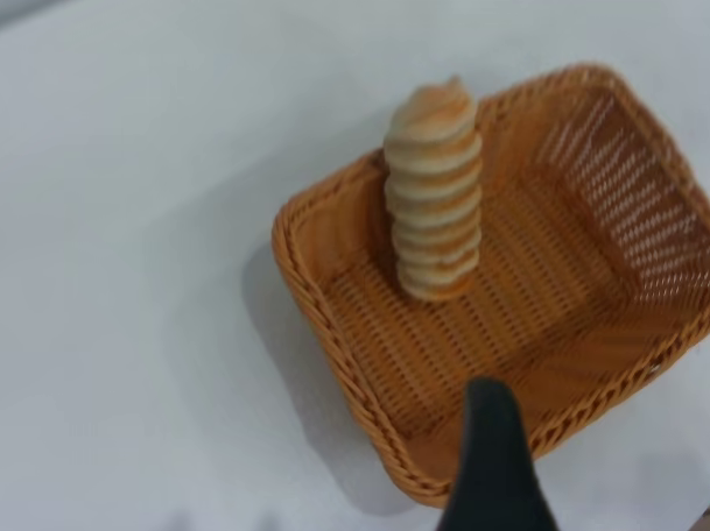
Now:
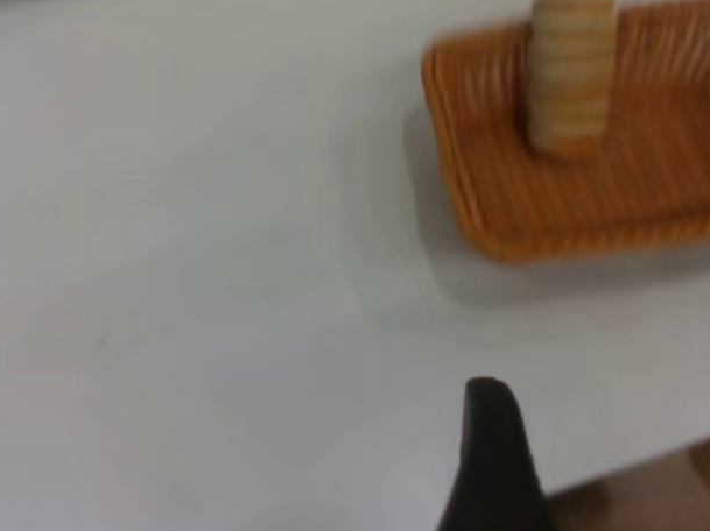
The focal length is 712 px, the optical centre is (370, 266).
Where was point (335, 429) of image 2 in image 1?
out of view
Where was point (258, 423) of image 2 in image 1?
out of view
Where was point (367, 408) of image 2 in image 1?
out of view
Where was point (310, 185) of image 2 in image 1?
[184, 384]
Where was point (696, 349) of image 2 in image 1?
[684, 487]
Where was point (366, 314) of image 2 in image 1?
out of view
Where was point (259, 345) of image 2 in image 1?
out of view
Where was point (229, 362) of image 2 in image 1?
out of view
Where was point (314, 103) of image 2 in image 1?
[153, 250]
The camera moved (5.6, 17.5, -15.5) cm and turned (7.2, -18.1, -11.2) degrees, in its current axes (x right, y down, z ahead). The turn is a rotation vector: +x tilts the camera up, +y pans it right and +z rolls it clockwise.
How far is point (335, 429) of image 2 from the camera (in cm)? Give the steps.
In image 1: out of view, so can't triangulate
Depth ~ 47.4 cm
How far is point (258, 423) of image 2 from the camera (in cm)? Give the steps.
In image 1: out of view, so can't triangulate
Depth ~ 47.6 cm
